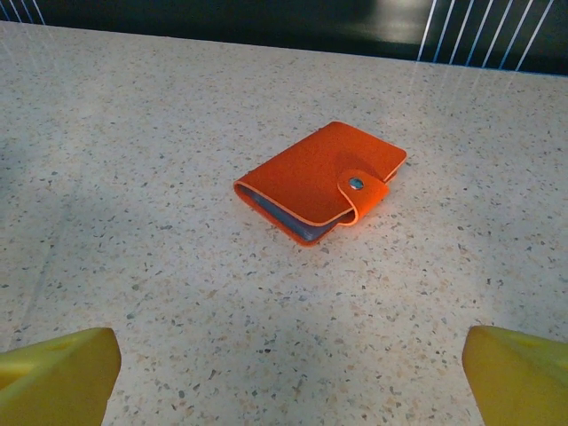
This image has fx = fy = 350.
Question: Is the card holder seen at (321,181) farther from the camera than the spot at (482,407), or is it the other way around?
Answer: card holder seen at (321,181)

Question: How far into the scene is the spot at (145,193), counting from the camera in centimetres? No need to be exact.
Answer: 24

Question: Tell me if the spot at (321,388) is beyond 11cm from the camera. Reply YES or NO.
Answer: YES

